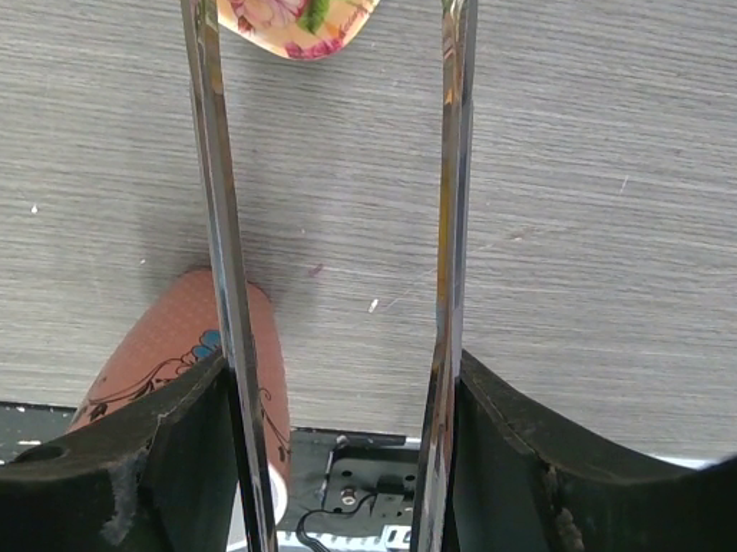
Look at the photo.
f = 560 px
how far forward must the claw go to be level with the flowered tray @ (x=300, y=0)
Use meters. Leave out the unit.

0.118

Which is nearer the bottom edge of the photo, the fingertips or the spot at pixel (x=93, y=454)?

the spot at pixel (x=93, y=454)

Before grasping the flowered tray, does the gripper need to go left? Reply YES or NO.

YES

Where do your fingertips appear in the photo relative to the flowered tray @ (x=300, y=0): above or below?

below

